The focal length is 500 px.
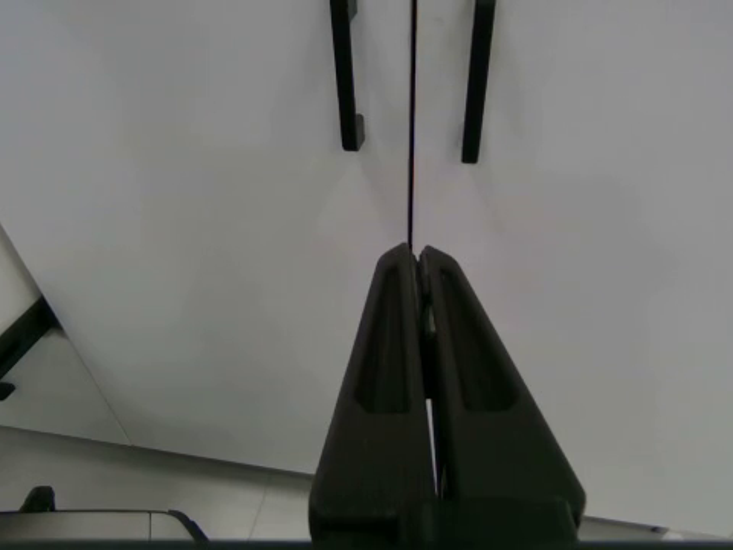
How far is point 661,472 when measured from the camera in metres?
0.478

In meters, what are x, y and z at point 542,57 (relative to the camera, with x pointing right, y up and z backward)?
(0.098, 0.120, -0.268)

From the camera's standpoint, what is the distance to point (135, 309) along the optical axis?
1.619 feet

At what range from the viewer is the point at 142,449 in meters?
0.777

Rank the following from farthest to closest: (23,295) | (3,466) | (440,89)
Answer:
(3,466)
(23,295)
(440,89)

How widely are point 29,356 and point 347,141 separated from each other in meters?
0.517

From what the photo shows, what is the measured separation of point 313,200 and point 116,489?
2.035 ft

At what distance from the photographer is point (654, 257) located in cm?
33.0

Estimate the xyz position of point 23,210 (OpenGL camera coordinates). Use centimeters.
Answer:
(-30.0, 5.7, -43.9)

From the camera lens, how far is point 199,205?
392 mm

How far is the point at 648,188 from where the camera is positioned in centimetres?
30.1

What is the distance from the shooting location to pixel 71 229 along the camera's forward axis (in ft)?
1.449

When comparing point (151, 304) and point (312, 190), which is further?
point (151, 304)

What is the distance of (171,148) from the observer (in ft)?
1.197

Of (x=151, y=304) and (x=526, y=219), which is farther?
(x=151, y=304)

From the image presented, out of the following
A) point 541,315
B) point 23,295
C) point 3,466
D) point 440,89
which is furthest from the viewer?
point 3,466

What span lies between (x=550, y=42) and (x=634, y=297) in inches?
7.71

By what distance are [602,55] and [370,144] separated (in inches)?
5.71

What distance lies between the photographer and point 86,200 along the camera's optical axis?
0.416 m

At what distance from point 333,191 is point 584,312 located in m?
0.211

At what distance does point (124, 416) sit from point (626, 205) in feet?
2.037

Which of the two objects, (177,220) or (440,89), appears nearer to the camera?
(440,89)

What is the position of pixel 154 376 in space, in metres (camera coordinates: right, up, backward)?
(-0.238, -0.115, -0.562)
